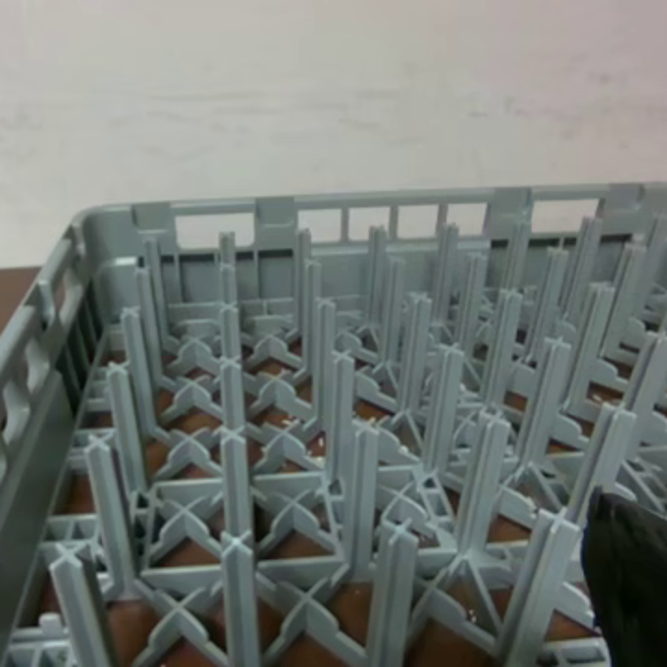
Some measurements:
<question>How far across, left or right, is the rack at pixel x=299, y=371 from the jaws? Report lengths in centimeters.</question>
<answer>1.5 right</answer>
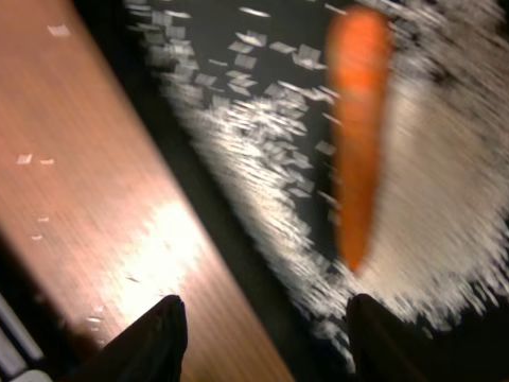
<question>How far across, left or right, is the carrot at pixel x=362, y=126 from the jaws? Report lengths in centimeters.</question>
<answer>5.3 right</answer>
